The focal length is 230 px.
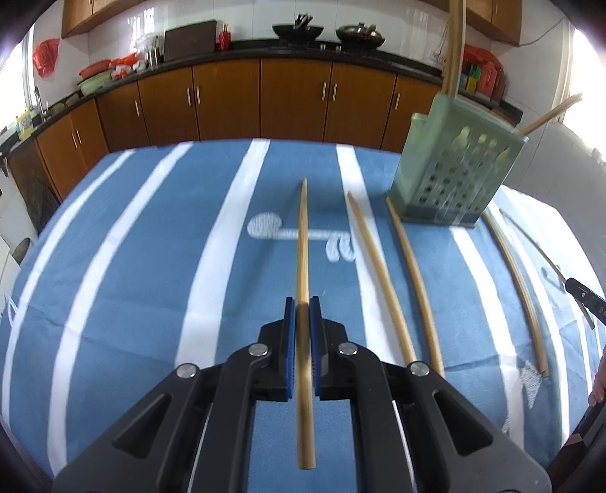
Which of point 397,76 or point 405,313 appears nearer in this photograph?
point 405,313

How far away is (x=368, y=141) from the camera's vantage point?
1.289 metres

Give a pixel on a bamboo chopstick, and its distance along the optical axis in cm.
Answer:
[303, 235], 16.0 cm

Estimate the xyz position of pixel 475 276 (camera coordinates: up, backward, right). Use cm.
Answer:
(-2.9, -19.1, 17.8)

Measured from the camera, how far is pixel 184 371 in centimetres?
6.2

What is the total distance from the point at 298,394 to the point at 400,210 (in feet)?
0.673

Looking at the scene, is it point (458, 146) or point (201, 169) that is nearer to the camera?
point (458, 146)

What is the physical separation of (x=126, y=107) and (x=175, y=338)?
1.563 m

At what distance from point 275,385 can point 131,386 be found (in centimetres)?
12.6

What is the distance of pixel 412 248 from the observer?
209 mm

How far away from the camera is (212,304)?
157 mm

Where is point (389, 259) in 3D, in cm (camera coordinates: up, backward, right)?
(-1.0, -19.8, 7.8)

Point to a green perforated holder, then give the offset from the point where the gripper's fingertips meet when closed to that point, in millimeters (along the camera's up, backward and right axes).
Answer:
(458, 167), offset (113, -48, 152)

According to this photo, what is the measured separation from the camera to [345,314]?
0.161 metres

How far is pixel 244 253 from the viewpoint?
19.0cm

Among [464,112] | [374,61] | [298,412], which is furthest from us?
[374,61]

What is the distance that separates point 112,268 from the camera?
0.164 meters

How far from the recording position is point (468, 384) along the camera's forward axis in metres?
0.121

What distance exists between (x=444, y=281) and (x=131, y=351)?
265mm
